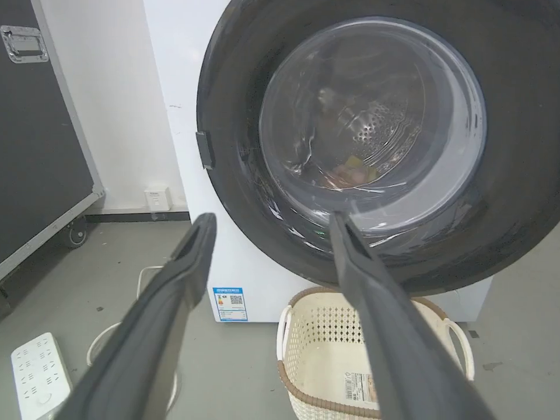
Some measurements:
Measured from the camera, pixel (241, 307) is 67.6 cm away.
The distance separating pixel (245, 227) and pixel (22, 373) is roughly 64.1 cm.
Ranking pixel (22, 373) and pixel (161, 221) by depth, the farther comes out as pixel (161, 221).
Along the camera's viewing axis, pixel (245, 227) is 52.8 cm out.
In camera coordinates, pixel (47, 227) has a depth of 92.1 cm.
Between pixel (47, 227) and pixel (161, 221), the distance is 41.9 cm.
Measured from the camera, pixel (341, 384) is 58.1 cm away.
